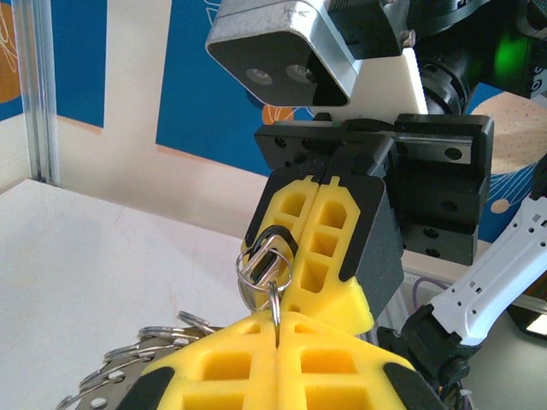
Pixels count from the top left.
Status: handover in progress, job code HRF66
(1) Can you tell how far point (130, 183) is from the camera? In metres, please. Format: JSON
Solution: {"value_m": 0.747}
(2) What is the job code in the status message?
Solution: HRF66
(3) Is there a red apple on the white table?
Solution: No, there isn't.
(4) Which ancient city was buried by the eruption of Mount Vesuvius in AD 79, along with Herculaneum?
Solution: Pompeii
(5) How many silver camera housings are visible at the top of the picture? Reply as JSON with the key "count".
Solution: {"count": 1}
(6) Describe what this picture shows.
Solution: Robot grippers with yellow fingers hold a small metal ring above a white table, with more metal rings at the lower left and blue artwork on the wall behind.
